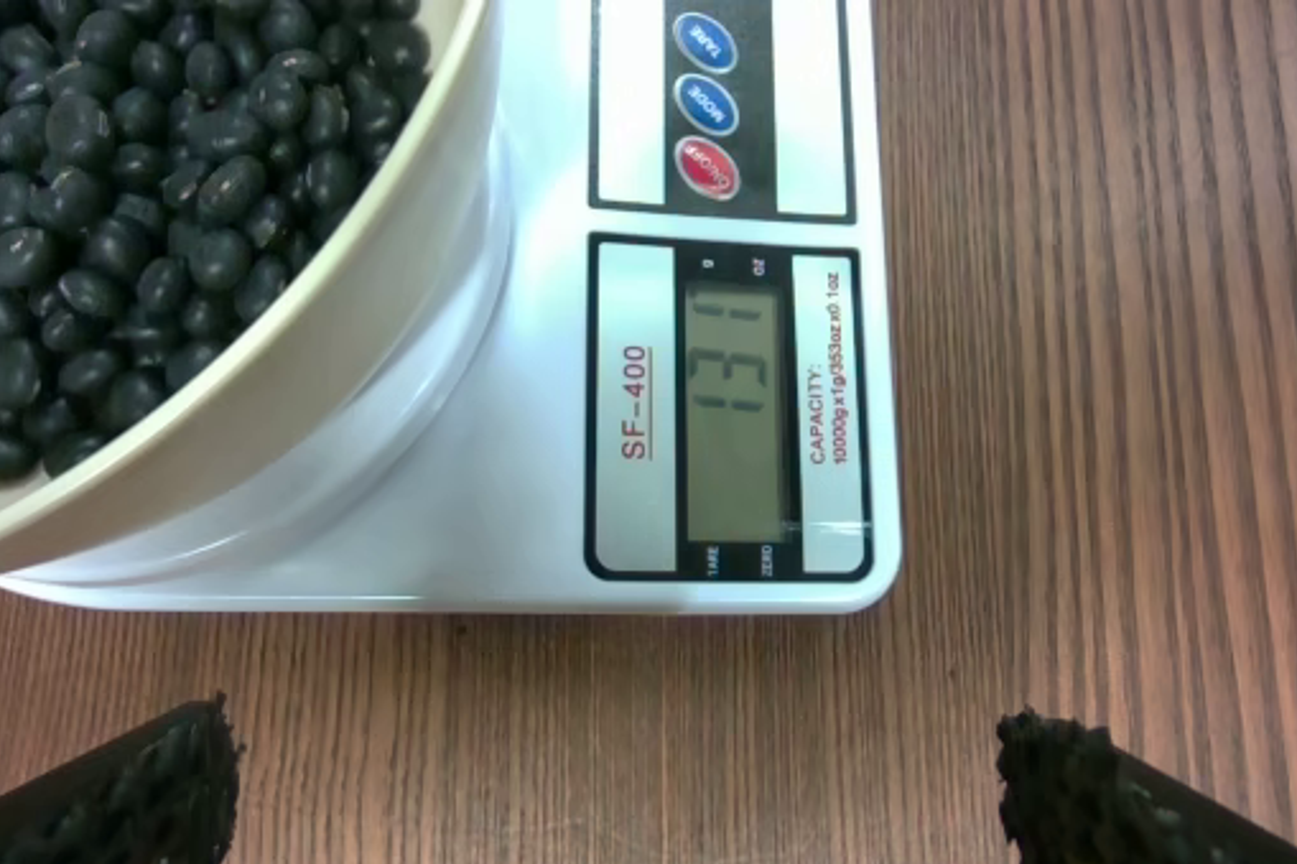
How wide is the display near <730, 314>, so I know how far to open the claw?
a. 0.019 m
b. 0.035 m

a. 0.019 m

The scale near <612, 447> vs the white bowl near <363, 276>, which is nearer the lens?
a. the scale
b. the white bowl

b. the white bowl

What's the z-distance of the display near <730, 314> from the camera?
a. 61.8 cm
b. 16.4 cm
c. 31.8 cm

b. 16.4 cm

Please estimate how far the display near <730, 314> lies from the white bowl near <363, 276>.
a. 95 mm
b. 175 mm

a. 95 mm

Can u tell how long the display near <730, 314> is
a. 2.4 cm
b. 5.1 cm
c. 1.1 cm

b. 5.1 cm

